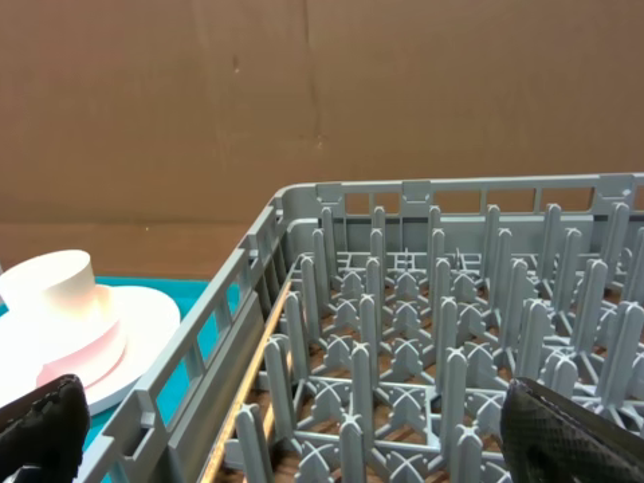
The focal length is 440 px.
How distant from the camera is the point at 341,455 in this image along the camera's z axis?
0.737 feet

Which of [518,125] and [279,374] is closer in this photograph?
[279,374]

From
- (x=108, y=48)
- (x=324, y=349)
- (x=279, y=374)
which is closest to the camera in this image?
(x=279, y=374)

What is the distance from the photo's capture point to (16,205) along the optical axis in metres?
0.77

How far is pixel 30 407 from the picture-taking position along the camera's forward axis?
7.3cm

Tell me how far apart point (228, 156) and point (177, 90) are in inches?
4.47

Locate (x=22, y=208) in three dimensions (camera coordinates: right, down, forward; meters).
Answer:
(-0.556, -0.061, 0.767)

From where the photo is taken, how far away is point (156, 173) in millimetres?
662

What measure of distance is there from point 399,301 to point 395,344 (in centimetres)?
7.3

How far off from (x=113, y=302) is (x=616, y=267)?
473 mm

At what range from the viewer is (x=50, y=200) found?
740 millimetres

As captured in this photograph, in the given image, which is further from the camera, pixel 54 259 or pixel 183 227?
pixel 183 227

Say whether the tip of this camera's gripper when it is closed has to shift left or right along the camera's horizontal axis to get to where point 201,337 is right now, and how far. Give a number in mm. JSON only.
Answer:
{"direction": "left", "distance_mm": 87}

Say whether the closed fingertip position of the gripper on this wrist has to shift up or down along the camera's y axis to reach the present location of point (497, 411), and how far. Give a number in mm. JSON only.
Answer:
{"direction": "down", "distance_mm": 73}

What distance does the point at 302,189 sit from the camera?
19.20 inches

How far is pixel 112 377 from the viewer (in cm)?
33.3

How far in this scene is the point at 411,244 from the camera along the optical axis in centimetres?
49.8

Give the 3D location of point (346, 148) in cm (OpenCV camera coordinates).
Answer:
(3.2, -12.3, 58.0)

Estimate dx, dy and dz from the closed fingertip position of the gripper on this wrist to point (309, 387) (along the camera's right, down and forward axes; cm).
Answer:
(-0.3, 7.5, 23.4)

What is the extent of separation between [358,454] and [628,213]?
0.35m

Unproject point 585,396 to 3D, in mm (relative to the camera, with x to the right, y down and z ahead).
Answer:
(180, 107, 310)

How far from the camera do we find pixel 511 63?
0.50 metres

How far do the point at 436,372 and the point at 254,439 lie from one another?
172 millimetres

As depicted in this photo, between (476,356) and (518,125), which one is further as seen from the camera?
(518,125)

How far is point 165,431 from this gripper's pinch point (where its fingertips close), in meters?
0.17

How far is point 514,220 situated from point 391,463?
12.02 inches

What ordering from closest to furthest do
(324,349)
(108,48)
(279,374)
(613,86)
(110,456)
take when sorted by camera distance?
(110,456) < (279,374) < (324,349) < (613,86) < (108,48)
